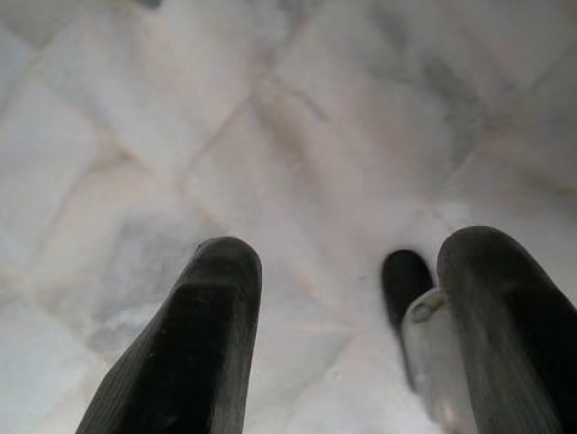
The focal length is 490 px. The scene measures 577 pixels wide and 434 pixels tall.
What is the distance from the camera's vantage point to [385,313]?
62.8 cm

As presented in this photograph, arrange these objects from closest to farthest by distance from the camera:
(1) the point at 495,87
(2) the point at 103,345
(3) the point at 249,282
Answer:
(3) the point at 249,282 → (1) the point at 495,87 → (2) the point at 103,345

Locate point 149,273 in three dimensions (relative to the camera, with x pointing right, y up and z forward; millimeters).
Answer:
(-189, -78, 679)

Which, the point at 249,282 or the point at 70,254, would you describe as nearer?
the point at 249,282

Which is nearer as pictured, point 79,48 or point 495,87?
point 495,87

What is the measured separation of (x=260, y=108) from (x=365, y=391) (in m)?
0.40

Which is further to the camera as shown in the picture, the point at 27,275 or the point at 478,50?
the point at 27,275

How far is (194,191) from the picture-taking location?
67.2cm

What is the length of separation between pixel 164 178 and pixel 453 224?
38.8cm

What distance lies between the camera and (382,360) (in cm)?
62.7

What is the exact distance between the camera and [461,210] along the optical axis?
619 millimetres

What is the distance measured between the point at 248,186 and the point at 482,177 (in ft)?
1.00

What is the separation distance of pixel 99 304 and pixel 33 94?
0.31 m

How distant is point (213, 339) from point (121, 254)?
659 millimetres

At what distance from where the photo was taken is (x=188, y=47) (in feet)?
2.23

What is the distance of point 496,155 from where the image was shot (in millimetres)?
616

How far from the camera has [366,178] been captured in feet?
2.10

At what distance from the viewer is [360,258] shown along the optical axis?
63.6 cm

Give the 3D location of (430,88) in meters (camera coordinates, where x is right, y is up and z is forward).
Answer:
(0.184, 0.165, 0.631)

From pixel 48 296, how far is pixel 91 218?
0.415 feet

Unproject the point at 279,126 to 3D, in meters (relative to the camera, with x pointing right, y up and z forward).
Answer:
(-0.011, 0.119, 0.658)

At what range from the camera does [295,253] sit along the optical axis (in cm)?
64.9

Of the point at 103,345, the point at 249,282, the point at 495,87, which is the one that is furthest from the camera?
the point at 103,345
